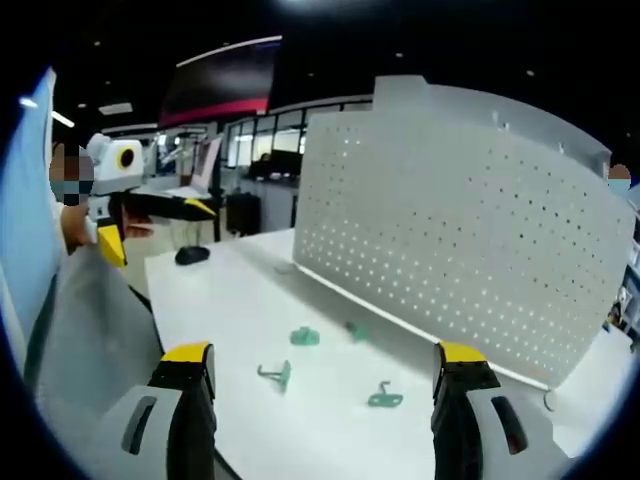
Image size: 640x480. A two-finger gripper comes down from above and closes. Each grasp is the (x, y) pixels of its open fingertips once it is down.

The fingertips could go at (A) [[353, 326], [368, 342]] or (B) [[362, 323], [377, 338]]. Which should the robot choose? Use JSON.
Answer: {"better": "A", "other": "slips"}

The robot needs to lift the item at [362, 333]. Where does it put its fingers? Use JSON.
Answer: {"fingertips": [[352, 326], [368, 342]]}

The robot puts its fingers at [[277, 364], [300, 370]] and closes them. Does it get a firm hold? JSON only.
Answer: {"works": true}

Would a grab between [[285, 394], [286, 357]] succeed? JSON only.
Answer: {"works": true}

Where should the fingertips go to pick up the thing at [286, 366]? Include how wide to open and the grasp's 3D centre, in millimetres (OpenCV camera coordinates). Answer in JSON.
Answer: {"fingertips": [[274, 373], [298, 377]], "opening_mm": 32, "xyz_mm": [-49, 167, 238]}

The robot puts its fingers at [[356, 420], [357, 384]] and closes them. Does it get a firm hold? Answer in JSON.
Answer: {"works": false, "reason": "misses"}

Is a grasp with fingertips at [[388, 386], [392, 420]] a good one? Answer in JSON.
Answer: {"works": true}

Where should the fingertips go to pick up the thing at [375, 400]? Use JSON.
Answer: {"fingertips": [[385, 389], [390, 417]]}

